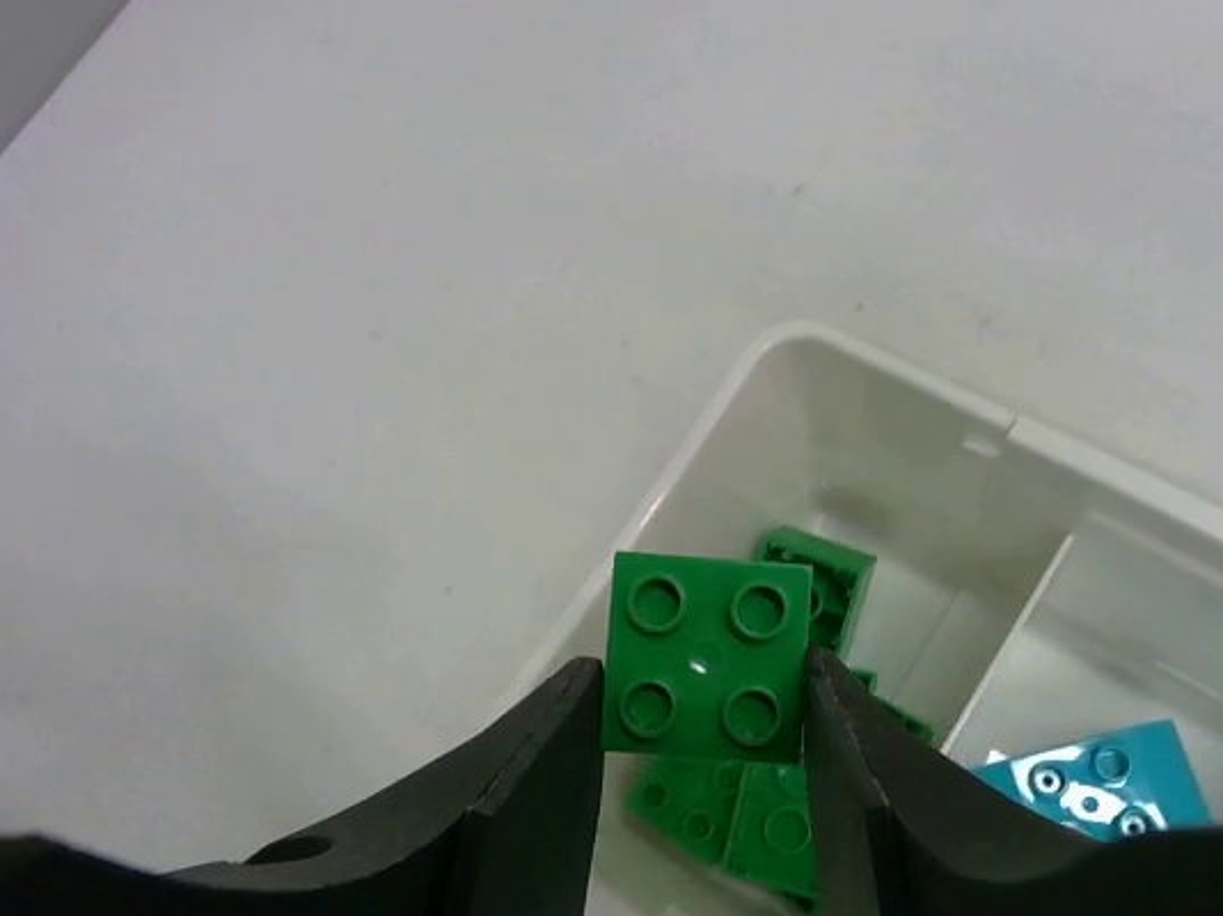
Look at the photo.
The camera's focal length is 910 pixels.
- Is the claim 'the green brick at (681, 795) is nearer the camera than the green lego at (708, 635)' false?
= yes
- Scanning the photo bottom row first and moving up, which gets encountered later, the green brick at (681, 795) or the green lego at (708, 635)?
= the green lego
